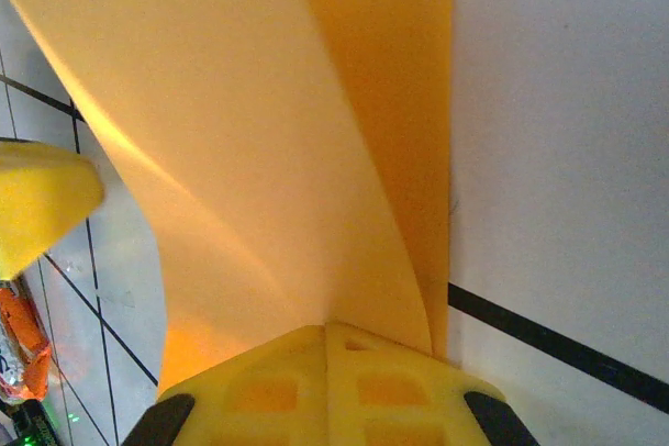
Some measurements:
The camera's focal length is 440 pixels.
<question>Which side would I find the thin orange-yellow paper sheet at pixel (187,33) on relative to my fingers, left or right? Format: JSON</question>
<answer>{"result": "left"}</answer>
<question>What's the along-axis gap between the gripper tips and the thin orange-yellow paper sheet at pixel (187,33) (millimetres)? No need to be exact. Format: JSON</question>
<answer>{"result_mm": 29}</answer>
